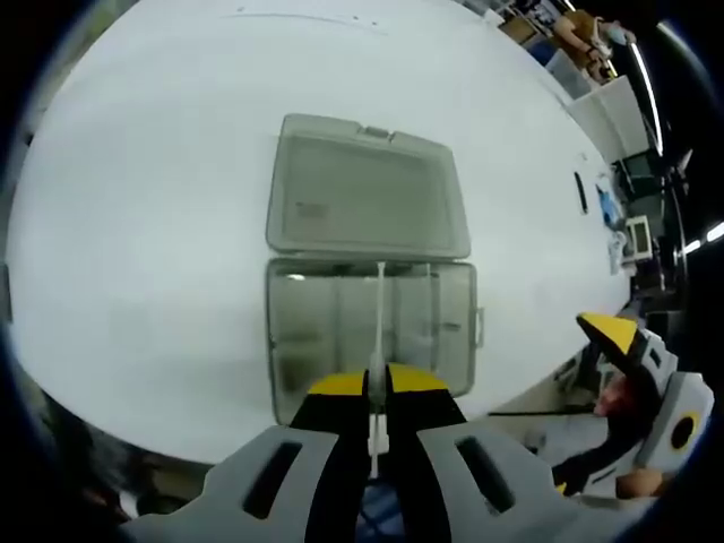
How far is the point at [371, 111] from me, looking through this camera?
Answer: Close to 0.226 m.
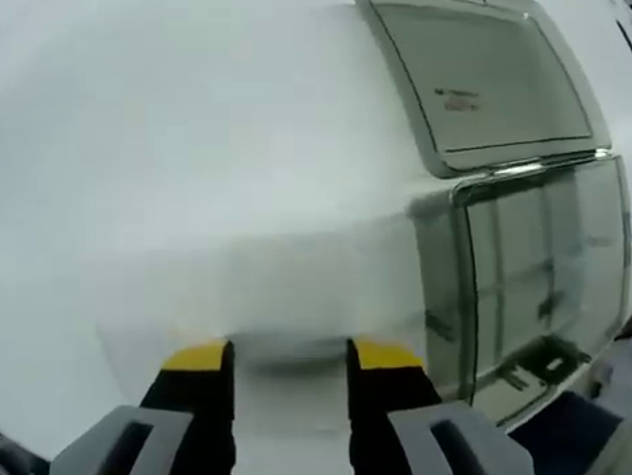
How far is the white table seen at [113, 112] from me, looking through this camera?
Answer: Close to 0.114 m.
